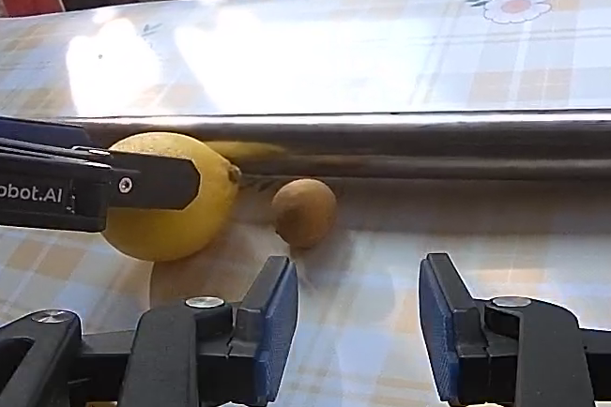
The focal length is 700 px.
Which way along the image's horizontal axis does the plump yellow lemon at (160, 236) need to go to meet the small round brown fruit at (306, 203)? Reply with left or right. right
Can you tell me if the small round brown fruit at (306, 203) is narrow enough for a gripper that opens to 4.5 centimeters? True or false? true
